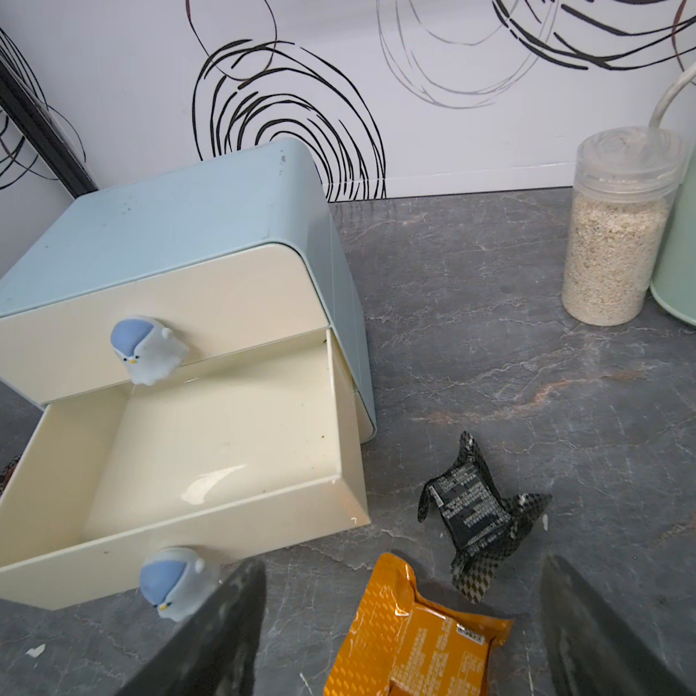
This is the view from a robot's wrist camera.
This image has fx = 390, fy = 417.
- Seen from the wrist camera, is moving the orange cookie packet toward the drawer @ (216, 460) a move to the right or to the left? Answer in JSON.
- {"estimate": "left"}
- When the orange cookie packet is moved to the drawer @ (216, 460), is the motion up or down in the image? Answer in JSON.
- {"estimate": "up"}
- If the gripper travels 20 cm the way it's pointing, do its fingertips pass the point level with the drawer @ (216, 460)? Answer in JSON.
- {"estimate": true}
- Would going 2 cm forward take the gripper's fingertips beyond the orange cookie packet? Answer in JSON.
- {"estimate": false}
